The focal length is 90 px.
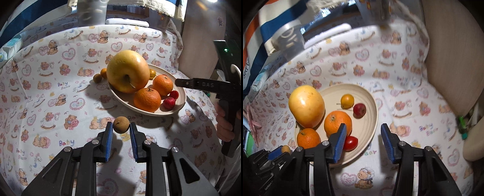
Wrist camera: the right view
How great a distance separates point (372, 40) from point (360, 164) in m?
0.256

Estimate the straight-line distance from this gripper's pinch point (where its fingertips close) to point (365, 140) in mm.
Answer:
29

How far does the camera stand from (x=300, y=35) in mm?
168

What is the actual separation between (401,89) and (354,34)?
7.25 inches

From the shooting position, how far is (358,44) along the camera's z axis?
0.191m

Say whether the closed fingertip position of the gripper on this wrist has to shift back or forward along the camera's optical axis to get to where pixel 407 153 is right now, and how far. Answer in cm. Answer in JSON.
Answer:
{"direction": "back", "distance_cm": 6.7}

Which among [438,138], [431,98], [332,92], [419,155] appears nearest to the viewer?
[419,155]

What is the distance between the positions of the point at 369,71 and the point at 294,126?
0.892 feet

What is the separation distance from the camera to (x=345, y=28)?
164mm

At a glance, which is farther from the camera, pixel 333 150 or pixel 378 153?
pixel 378 153

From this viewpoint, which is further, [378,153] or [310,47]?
[310,47]

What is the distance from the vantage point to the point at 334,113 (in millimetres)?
149

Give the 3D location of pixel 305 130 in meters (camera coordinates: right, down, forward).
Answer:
(-0.110, 0.054, 0.143)

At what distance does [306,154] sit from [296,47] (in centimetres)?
26.6

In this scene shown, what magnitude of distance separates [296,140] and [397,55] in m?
0.309

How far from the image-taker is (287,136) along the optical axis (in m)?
0.191

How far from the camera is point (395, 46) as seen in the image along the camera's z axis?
7.50 inches

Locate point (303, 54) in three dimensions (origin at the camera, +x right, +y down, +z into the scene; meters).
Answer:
(-0.156, -0.124, 0.181)

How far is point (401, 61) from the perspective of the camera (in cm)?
20.4

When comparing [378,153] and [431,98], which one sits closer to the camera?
[378,153]

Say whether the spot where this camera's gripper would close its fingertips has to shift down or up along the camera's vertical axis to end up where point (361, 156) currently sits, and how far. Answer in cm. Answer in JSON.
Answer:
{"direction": "down", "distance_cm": 5.4}

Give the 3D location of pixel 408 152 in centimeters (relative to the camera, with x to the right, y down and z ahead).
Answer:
(3.8, 4.2, 6.3)

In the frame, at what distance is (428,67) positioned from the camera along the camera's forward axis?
0.208m

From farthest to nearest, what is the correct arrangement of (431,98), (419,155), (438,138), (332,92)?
1. (332,92)
2. (431,98)
3. (438,138)
4. (419,155)

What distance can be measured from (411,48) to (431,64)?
7.3 cm

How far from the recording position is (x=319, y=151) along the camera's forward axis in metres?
0.063

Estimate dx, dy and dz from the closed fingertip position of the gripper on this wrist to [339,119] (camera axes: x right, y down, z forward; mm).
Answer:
(-38, -8, 10)
